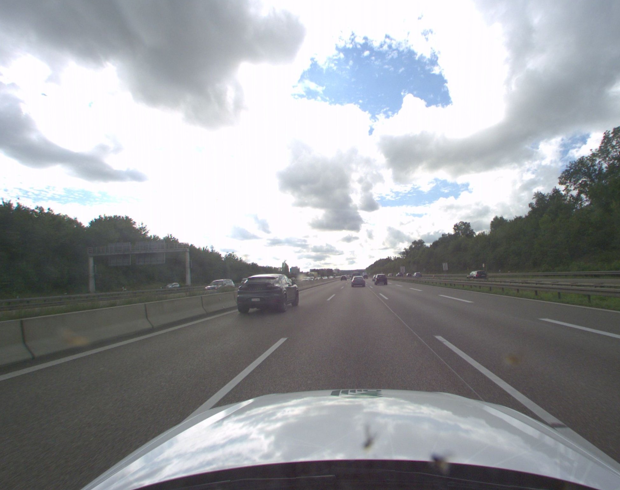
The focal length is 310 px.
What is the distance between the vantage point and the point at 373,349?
5838 millimetres

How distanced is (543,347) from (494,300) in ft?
33.6

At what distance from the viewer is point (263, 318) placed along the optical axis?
11226 millimetres

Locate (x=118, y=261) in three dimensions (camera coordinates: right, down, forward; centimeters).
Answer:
(-3258, 313, 5909)

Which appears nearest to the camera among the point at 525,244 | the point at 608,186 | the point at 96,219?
the point at 608,186

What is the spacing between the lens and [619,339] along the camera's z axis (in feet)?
17.6

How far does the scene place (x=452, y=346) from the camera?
5736mm

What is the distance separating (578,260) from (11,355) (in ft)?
154

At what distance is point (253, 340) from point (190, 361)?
1.73 metres

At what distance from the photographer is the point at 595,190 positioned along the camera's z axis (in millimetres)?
38289

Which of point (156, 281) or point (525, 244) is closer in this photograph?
point (525, 244)

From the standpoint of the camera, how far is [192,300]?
1299 cm

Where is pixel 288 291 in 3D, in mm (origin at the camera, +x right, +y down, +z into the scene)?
(-871, 2159, 14335)

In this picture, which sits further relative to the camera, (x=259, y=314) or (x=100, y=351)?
(x=259, y=314)

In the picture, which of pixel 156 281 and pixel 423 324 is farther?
pixel 156 281

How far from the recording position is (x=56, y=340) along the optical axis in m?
7.35

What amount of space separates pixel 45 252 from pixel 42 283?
10.6 metres

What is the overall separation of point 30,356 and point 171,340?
8.06ft

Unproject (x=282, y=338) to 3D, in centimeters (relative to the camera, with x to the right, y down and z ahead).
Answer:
(-60, 225, 743)

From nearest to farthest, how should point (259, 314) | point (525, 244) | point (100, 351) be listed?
point (100, 351), point (259, 314), point (525, 244)

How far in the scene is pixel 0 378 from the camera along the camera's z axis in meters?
5.54

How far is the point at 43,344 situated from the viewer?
23.2 ft

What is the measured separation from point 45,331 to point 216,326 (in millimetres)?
3966
